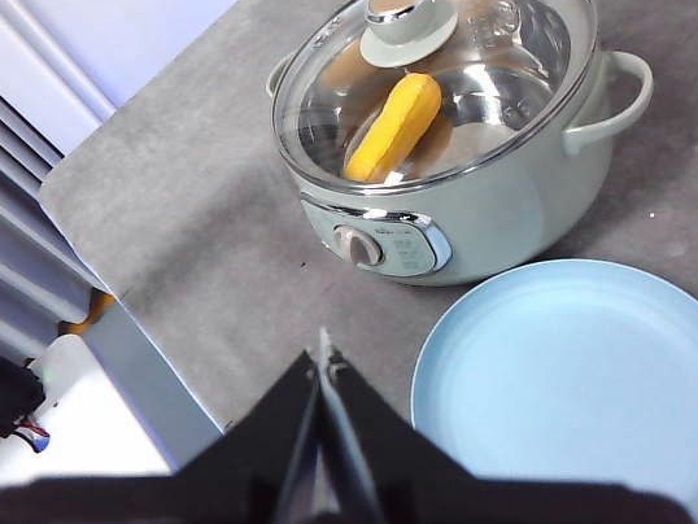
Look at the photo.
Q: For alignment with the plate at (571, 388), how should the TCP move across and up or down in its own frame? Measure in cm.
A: 16.3 cm right and 15.1 cm down
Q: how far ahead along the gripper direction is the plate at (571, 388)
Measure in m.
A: 0.209 m
